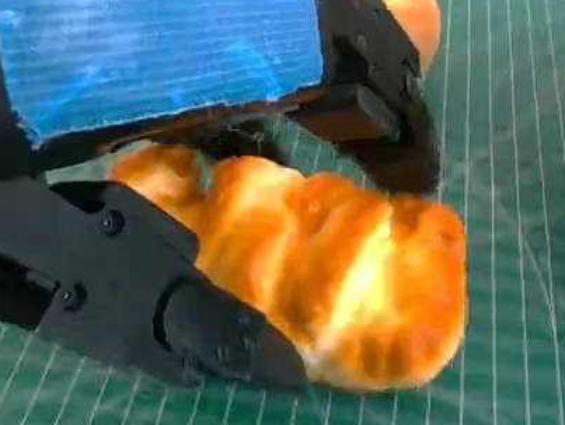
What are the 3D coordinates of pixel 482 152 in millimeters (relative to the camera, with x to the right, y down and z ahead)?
(77, -23, 206)

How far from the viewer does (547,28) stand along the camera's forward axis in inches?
9.45

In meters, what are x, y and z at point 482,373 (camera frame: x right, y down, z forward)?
(0.060, 0.048, 0.162)

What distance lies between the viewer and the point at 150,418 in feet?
0.534

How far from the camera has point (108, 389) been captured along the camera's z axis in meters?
0.170

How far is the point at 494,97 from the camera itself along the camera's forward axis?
219mm

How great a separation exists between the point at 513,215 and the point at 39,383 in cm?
16.3

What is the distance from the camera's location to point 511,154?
20.3 cm

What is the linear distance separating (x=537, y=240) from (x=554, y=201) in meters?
0.019

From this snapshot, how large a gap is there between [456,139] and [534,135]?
31 millimetres

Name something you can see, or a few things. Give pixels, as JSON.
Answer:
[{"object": "bread", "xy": [338, 275]}]

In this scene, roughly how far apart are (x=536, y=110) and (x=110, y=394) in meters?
0.186

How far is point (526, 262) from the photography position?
18.0 cm

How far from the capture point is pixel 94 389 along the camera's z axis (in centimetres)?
16.9

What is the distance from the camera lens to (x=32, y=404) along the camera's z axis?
0.168 m
